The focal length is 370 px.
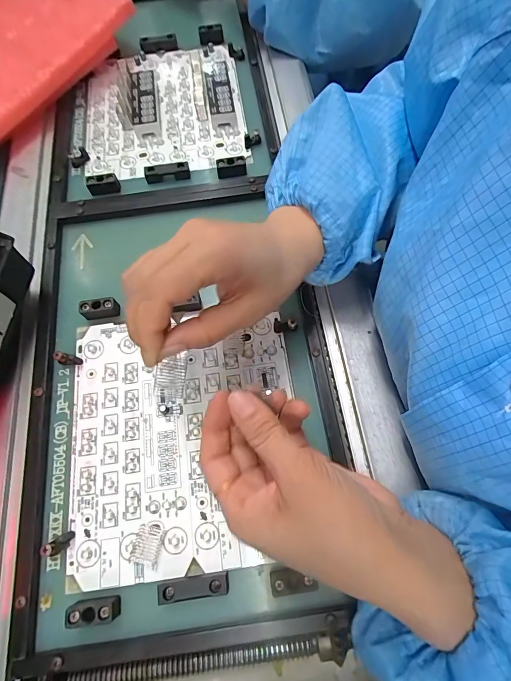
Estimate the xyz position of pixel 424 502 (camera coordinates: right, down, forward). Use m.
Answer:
(0.099, 0.095, 0.213)

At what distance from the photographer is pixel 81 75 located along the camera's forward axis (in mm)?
434

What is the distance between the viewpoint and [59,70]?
40.1 cm

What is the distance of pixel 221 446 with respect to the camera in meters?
0.219

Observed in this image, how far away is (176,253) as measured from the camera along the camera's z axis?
198 millimetres

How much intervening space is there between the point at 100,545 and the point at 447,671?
216 mm

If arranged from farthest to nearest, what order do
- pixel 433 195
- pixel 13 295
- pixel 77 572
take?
pixel 13 295
pixel 77 572
pixel 433 195

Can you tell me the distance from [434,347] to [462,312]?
0.022 metres

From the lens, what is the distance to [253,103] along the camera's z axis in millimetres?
485

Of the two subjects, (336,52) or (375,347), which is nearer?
(375,347)

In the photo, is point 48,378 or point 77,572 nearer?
point 77,572

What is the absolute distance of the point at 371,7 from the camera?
392mm

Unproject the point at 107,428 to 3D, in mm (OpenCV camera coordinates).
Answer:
(-116, 69, 287)

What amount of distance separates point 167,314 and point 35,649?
9.23 inches

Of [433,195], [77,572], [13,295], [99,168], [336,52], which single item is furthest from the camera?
[336,52]

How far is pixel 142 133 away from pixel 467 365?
394 millimetres

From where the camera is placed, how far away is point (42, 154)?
0.387 meters

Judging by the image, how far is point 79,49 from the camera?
40.5cm

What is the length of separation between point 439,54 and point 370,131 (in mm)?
63

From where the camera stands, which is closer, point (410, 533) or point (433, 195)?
point (410, 533)

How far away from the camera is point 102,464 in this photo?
0.277 metres

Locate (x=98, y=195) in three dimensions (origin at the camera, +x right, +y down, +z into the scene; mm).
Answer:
(-157, -145, 365)

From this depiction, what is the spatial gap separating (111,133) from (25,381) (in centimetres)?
28.6
